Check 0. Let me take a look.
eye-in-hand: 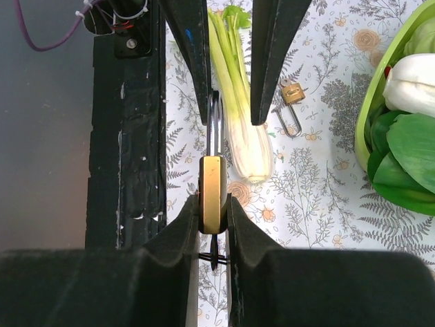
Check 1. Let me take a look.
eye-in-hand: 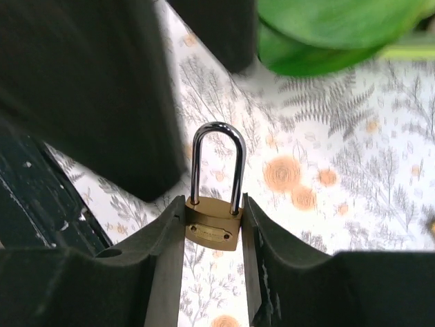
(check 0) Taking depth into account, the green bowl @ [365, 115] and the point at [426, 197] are 0.113 metres apart.
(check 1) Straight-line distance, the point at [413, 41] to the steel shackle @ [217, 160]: 0.224 metres.
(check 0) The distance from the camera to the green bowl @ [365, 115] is 0.329 metres.
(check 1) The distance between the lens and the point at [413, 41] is 0.235 metres.
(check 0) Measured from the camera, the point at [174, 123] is 0.445 metres away.
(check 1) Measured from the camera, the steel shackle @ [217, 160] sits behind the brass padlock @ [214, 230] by 0.200 metres.
